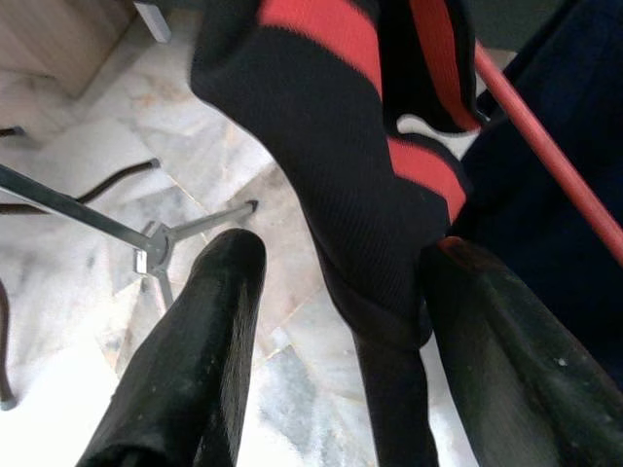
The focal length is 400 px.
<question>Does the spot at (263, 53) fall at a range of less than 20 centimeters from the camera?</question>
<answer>Yes</answer>
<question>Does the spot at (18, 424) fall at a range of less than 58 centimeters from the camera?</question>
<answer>No</answer>
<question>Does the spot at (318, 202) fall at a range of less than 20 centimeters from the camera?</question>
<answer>Yes</answer>
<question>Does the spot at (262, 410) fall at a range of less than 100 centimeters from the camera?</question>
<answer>Yes</answer>
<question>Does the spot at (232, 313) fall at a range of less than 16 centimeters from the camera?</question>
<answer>Yes</answer>
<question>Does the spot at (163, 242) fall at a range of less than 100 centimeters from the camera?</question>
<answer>Yes</answer>
